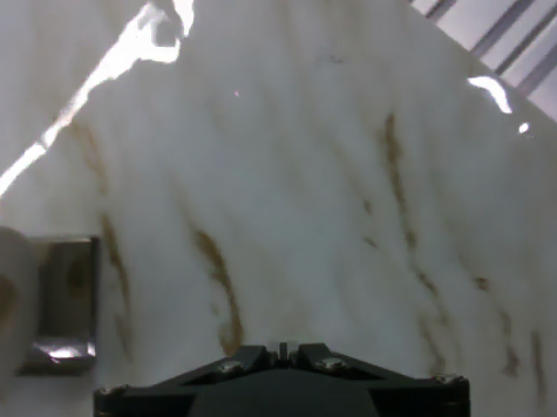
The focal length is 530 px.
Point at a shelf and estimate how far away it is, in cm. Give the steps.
Position in the image: (66, 298)
Edges: (57, 375), (61, 238)
Apparent size = √((61 − 57)² + (375 − 238)²) = 137 px
Real size ≈ 9.8 cm
Depth = focal length × real size / apparent size = 530 × 9.8 / 137 = 37.9 cm
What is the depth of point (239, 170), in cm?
37.2
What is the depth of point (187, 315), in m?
0.372
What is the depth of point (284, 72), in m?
0.371
